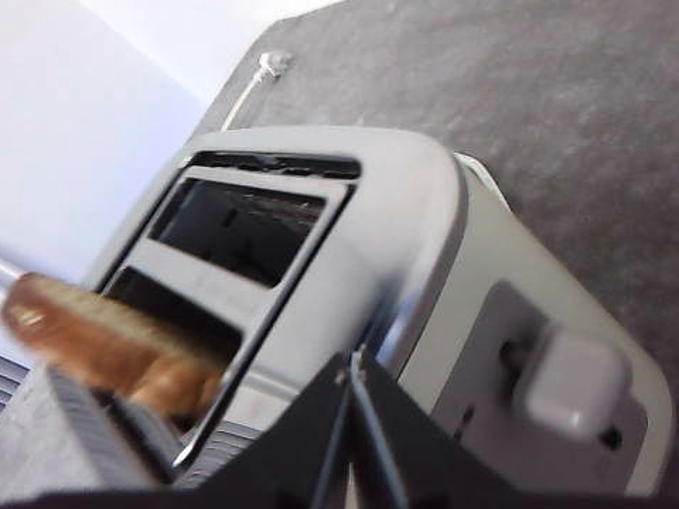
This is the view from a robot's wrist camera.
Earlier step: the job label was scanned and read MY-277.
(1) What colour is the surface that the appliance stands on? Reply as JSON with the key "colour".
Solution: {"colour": "grey"}
(2) What's the camera's distance to the lever knob seen at (x=573, y=381)? Round it. Write numbers in words.
Solution: seven inches
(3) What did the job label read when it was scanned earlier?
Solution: The job label read MY-277.
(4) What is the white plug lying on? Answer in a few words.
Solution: On the dark grey surface
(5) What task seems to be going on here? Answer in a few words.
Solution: Handling bread at a toaster
